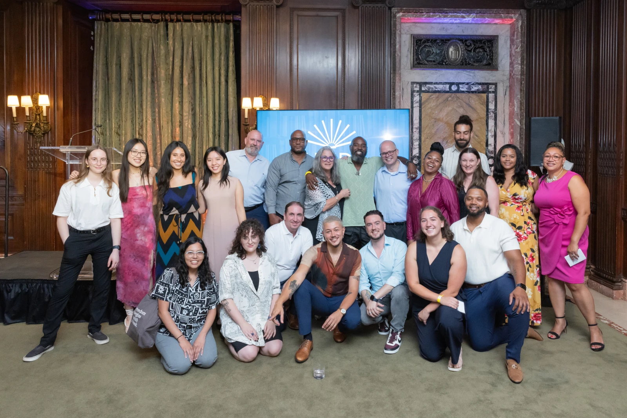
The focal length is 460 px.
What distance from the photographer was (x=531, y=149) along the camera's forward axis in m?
5.38

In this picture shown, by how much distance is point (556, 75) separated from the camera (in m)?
5.68

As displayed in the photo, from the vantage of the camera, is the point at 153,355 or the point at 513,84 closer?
the point at 153,355

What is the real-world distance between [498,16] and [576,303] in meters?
3.96

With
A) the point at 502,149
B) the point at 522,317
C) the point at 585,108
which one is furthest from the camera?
the point at 585,108

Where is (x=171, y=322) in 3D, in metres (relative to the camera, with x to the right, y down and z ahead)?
(-0.86, 0.69, 2.79)

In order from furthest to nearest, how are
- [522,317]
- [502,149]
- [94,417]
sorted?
1. [502,149]
2. [522,317]
3. [94,417]

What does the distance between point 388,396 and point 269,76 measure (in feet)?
14.7

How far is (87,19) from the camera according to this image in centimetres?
655

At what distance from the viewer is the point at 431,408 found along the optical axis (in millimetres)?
2318

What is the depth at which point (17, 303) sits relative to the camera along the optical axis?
3645 mm

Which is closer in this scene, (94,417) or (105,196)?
(94,417)

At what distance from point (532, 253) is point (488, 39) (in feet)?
11.5

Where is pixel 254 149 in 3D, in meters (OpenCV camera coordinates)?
(-0.52, -0.52, 4.05)

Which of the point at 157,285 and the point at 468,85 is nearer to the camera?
the point at 157,285

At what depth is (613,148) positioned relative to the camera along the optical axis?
4578 millimetres

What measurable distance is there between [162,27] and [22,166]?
2720 mm

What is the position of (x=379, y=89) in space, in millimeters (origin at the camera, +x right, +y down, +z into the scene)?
(843, -1520, 5859)

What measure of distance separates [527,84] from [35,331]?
5886mm

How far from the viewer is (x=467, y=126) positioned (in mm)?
3805

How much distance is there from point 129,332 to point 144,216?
832 millimetres

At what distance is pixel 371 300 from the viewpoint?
3.20 meters

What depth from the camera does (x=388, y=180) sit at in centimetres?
377
